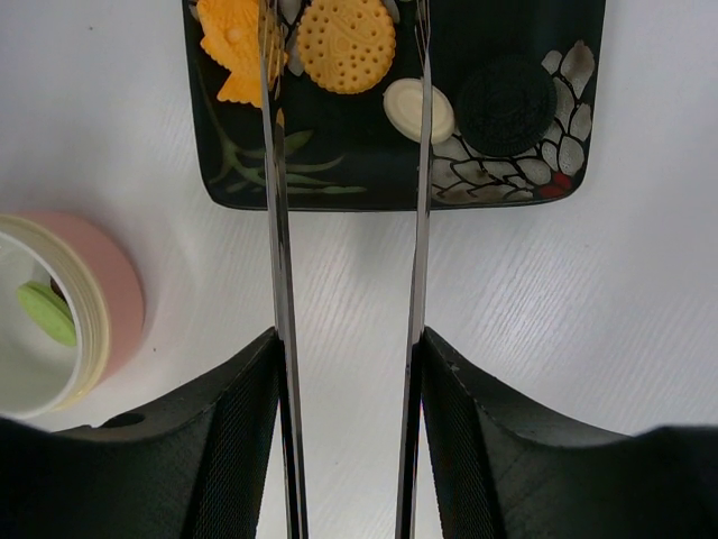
- the dark floral square plate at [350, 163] ahead of fingertips along the gripper's pointing direction: 11.1 cm.
- the orange biscuit at [348, 38] depth along approach from the jaw tips: 14.2 cm.
